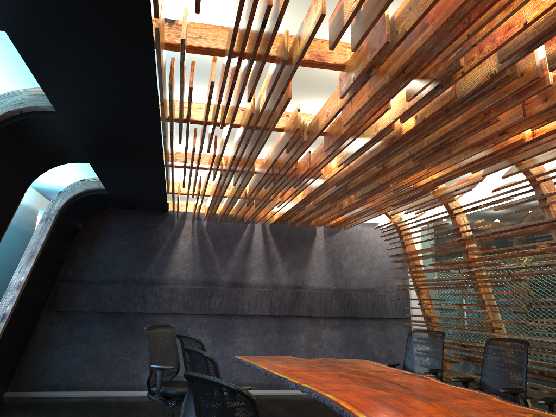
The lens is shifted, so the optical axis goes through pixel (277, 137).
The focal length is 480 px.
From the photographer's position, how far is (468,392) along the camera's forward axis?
4204mm

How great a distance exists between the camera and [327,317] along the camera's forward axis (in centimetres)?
888

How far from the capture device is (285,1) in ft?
7.54

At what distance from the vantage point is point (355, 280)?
9.20 m

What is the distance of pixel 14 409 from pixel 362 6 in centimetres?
742

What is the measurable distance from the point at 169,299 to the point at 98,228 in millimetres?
1797

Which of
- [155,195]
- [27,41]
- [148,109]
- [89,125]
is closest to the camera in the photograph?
[27,41]

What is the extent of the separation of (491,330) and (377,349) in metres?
3.31

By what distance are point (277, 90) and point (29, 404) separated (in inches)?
264

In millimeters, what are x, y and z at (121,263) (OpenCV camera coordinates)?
(-2773, 2238, 8460)

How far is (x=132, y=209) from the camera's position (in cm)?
872

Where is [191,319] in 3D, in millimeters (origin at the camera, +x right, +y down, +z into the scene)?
(-1519, 3220, 8402)

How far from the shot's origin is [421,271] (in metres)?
7.12

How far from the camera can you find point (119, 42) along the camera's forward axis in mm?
2952

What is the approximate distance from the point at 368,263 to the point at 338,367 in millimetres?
3871

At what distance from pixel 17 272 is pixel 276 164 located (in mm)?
4062

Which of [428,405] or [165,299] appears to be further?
[165,299]

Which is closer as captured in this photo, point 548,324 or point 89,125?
point 89,125

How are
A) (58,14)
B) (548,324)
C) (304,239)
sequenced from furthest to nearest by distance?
(304,239) > (548,324) > (58,14)

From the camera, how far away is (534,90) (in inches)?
127

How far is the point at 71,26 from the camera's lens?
2801 millimetres

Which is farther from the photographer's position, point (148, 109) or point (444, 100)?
point (148, 109)

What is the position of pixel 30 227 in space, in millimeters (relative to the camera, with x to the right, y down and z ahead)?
(-5007, 1836, 9639)
